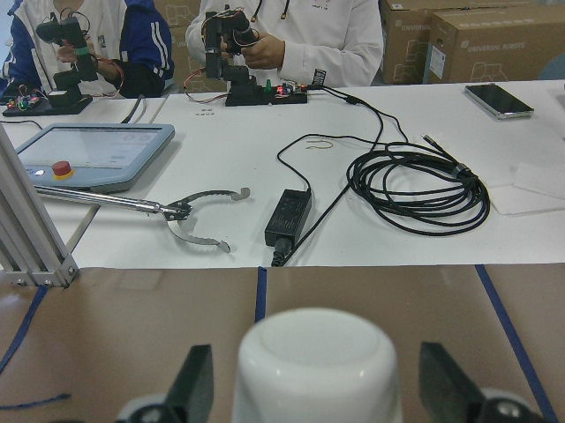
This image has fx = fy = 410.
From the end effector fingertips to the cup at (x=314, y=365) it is five centimetres.
